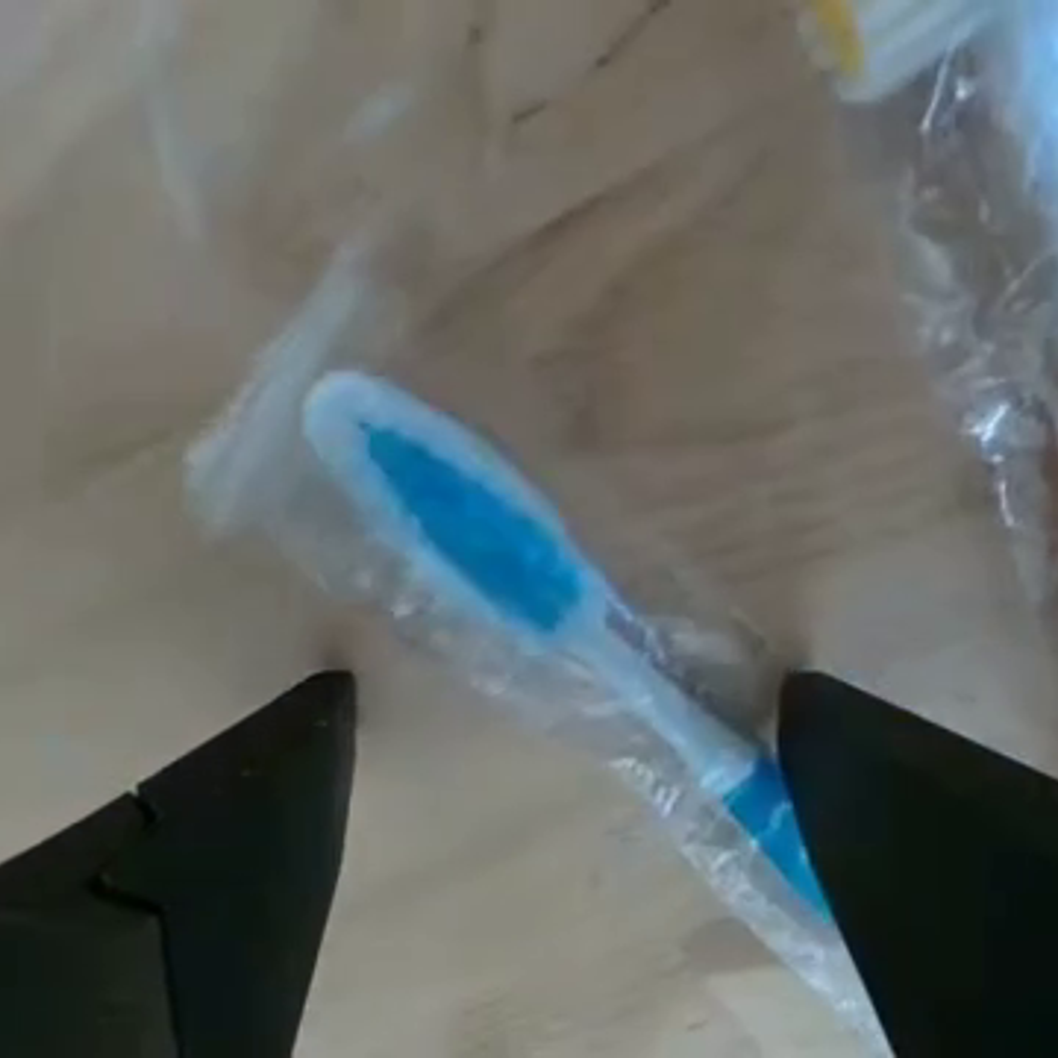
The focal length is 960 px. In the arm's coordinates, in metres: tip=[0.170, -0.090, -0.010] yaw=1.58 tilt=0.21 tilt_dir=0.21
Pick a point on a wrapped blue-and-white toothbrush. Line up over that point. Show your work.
Wrapped blue-and-white toothbrush: pixel (480, 559)
Where the gripper would land: (555, 680)
Error right in the image ≈ -0.009 m
Error up in the image ≈ 0.017 m
Image right, in the arm's axes = (cos(yaw), sin(yaw)) = (cos(1.58), sin(1.58)) = (-0.009, 1.000)
Image up, in the arm's axes = (-sin(yaw), cos(yaw)) = (-1.000, -0.009)
Move = error right * image right + error up * image up = -0.009 * (-0.009, 1.000) + 0.017 * (-1.000, -0.009) = (-0.017, -0.009) m
Target = tip + move = (0.170, -0.090) + (-0.017, -0.009) = (0.153, -0.099) m
Distance to move = sqrt((-0.017)^2 + (-0.009)^2) = 0.019 m
Lined up to begin with (within 0.02 m)? 0.019 < 0.02, so yes
